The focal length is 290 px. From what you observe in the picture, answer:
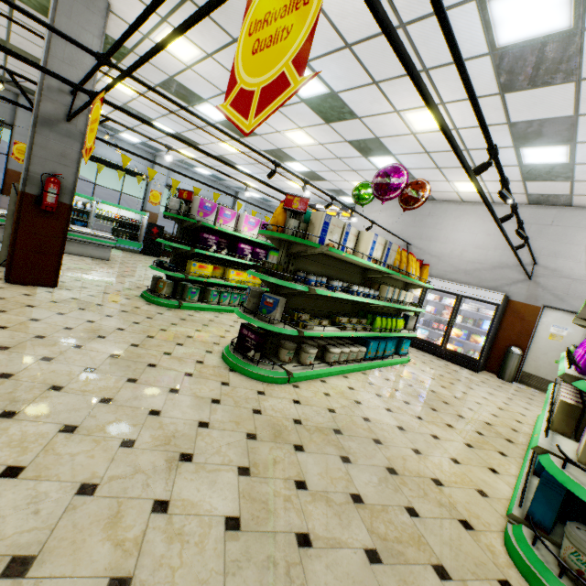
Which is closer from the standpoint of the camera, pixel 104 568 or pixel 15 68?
pixel 104 568

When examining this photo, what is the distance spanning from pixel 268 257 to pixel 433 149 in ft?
15.5

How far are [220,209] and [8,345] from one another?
15.0ft

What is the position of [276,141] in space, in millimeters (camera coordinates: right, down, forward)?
(-485, -4590, 8875)

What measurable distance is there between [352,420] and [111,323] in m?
3.73

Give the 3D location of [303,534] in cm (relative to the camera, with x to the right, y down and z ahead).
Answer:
(7, 150, 182)

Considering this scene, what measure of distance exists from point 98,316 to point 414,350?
26.9 ft

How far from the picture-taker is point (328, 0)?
3.82 meters

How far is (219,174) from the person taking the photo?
1520cm

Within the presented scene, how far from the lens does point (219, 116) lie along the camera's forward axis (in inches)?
324

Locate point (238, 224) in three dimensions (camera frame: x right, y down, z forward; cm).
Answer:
(-131, -164, 705)

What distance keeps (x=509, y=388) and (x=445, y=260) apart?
4316mm

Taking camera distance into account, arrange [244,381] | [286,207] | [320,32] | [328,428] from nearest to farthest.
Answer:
[328,428] < [244,381] < [286,207] < [320,32]

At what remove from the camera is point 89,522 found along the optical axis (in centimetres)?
155

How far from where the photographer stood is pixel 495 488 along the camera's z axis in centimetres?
287

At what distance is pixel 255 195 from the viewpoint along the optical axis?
59.8 feet

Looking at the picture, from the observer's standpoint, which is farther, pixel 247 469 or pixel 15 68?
pixel 15 68

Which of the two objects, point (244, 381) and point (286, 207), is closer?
point (244, 381)

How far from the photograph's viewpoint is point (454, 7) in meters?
3.47

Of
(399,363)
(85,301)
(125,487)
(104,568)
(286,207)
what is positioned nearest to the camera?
(104,568)

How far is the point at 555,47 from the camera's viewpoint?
11.9ft

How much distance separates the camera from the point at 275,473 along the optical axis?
7.43 ft

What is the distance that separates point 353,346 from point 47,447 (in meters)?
4.37
